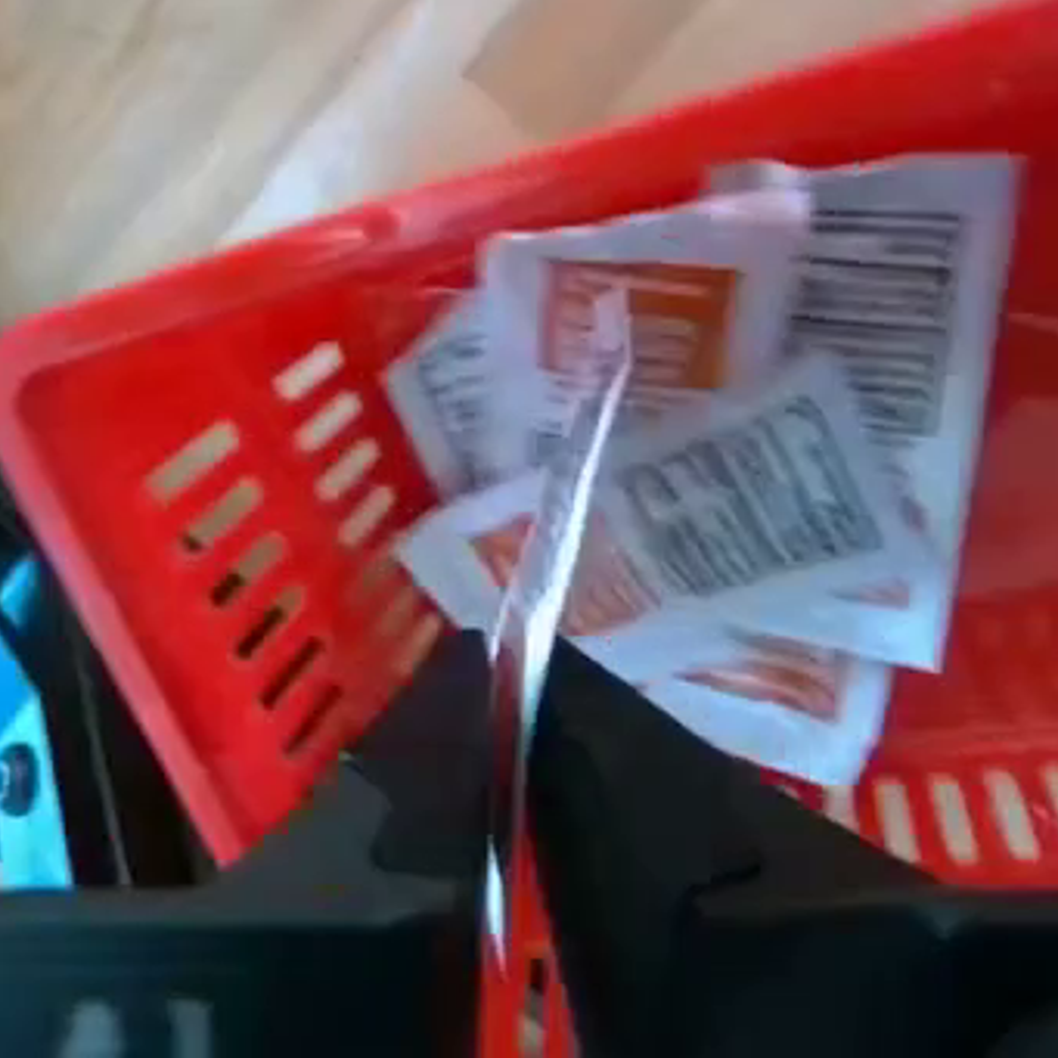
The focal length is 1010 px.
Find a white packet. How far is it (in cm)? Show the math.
Pixel: (699, 255)
Edge pixels: (627, 219), (661, 411)
Apparent size = √((661 − 627)² + (411 − 219)²) = 195 px
Real size ≈ 2.3 cm
Depth = focal length × real size ÷ apparent size = 1010 × 2.3 ÷ 195 = 11.9 cm
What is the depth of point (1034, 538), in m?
0.127
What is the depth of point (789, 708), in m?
0.139
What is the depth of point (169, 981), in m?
0.035
